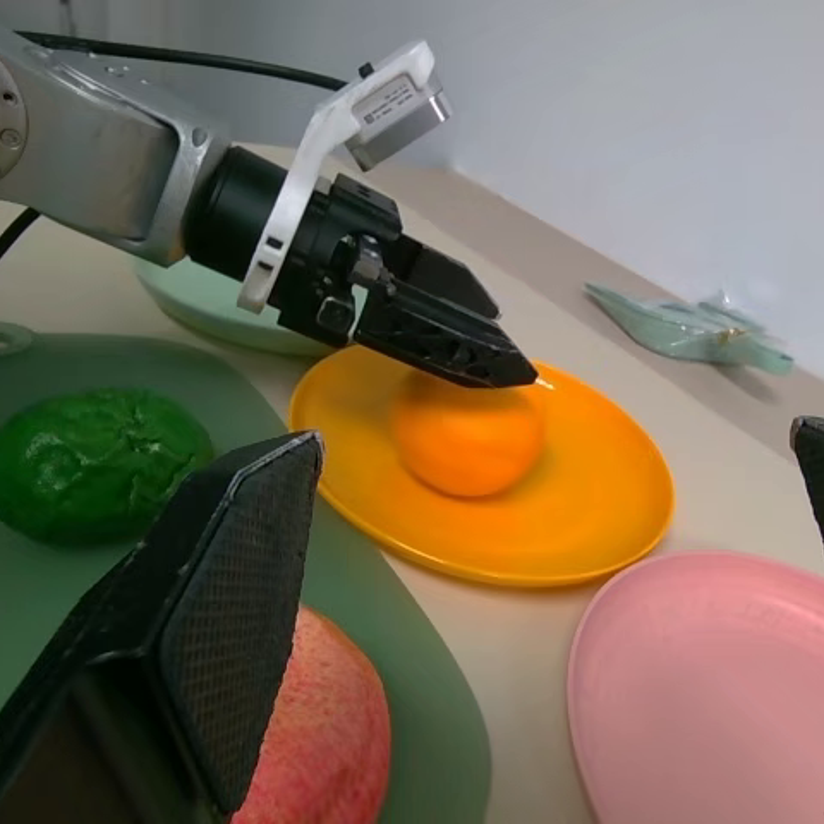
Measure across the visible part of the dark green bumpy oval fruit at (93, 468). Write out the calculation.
True size ≈ 4.9 cm
Endpoints: (84, 394), (103, 540)
Size in pixels = √((103 - 84)² + (540 - 394)²) = 147 px
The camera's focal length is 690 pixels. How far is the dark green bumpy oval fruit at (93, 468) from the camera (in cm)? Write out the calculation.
Distance from the camera = focal length × true size / size in pixels = 690 × 4.9 / 147 = 23.0 cm
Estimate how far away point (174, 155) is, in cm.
23.6
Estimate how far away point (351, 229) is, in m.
0.262
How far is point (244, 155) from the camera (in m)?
0.255
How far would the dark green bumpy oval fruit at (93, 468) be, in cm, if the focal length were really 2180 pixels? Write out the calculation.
Distance from the camera = focal length × true size / size in pixels = 2180 × 4.9 / 147 = 72.7 cm
